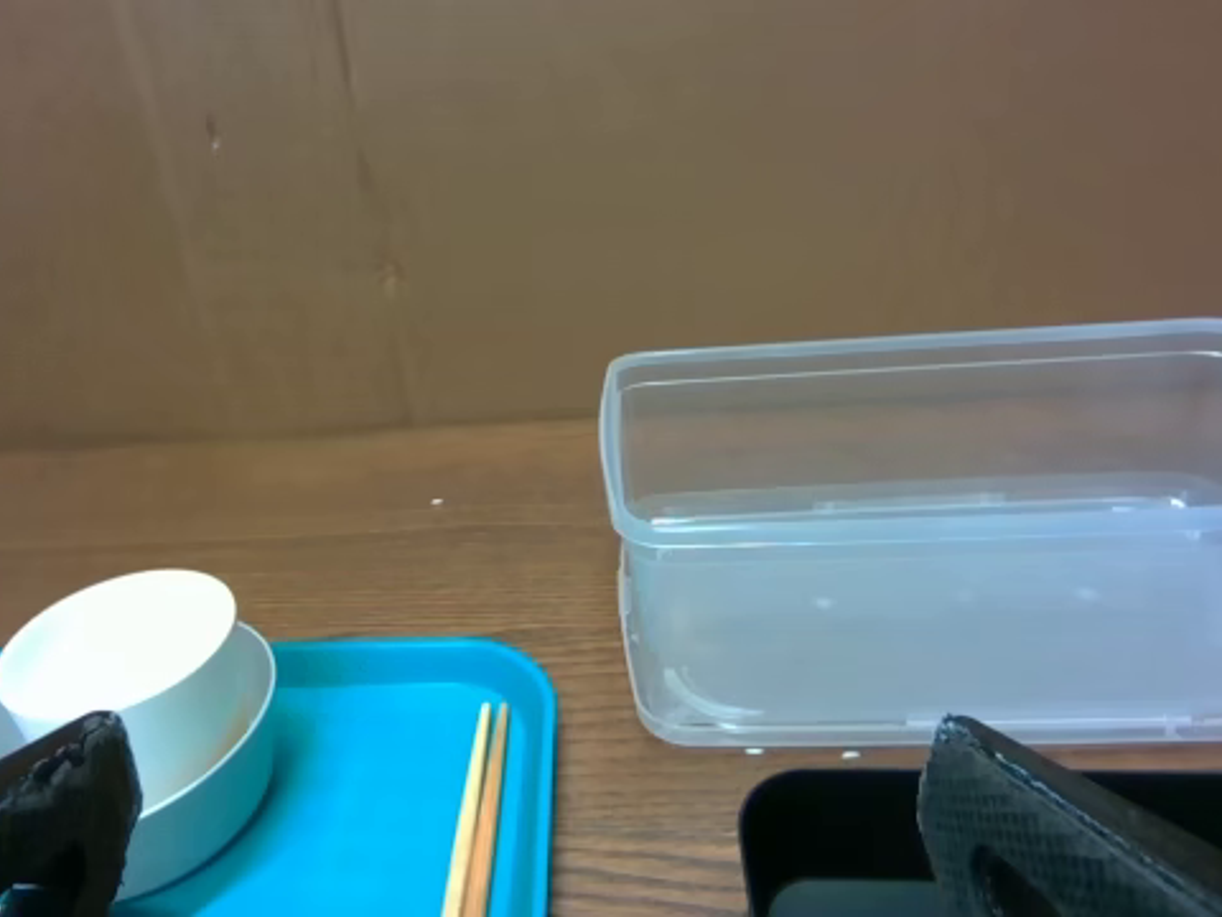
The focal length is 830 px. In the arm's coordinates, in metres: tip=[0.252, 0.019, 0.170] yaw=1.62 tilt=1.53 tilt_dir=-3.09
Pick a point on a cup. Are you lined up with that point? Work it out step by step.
Cup: pixel (126, 668)
Going straight down, the gripper lands: below the image
Error right in the image ≈ -0.147 m
Error up in the image ≈ 0.147 m
Image right, in the arm's axes = (cos(yaw), sin(yaw)) = (cos(1.62), sin(1.62)) = (-0.049, 0.999)
Image up, in the arm's axes = (-sin(yaw), cos(yaw)) = (-0.999, -0.049)
Move = error right · image right + error up · image up = -0.147 · (-0.049, 0.999) + 0.147 · (-0.999, -0.049) = (-0.140, -0.154) m
Goal = tip + move = (0.252, 0.019) + (-0.140, -0.154) = (0.112, -0.135) m
Length of the move = √((-0.140)² + (-0.154)²) = 0.208 m
Lined up (within 0.02 m)? 0.208 ≥ 0.02, so no
